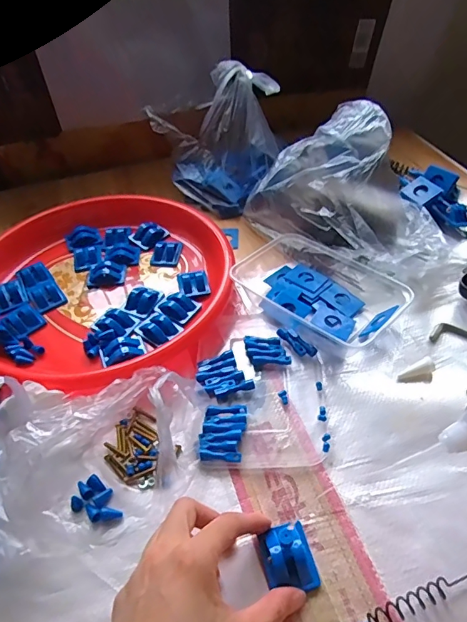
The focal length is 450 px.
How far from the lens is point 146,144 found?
718 millimetres

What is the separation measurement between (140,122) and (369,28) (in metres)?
0.378

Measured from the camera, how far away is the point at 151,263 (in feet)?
1.841

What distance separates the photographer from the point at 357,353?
45.1 centimetres

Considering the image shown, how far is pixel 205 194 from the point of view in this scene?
0.628m

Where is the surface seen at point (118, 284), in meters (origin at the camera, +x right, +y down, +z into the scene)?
(-0.136, -0.031, 0.534)

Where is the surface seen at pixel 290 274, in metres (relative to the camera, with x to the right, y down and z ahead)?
(0.066, -0.042, 0.519)

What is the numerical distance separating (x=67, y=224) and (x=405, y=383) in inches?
17.93

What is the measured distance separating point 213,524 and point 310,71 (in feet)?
2.324

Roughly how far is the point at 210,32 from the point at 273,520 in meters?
0.666

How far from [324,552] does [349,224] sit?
0.327 metres

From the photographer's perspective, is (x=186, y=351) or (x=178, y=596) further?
(x=186, y=351)

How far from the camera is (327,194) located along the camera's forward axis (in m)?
0.511

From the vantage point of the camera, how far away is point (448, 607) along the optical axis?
29.6cm

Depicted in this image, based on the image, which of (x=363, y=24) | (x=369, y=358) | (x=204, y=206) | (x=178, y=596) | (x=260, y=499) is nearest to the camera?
(x=178, y=596)

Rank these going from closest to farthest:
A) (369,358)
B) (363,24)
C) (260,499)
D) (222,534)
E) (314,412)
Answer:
(222,534) → (260,499) → (314,412) → (369,358) → (363,24)

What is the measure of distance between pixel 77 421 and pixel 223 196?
0.386 meters

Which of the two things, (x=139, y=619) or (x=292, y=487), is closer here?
(x=139, y=619)

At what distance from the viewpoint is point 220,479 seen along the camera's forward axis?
0.370m

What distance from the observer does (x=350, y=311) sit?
478 millimetres

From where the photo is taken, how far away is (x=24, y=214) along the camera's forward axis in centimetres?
67.0

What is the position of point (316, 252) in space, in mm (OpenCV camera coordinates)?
(96, -67, 521)

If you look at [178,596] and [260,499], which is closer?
[178,596]
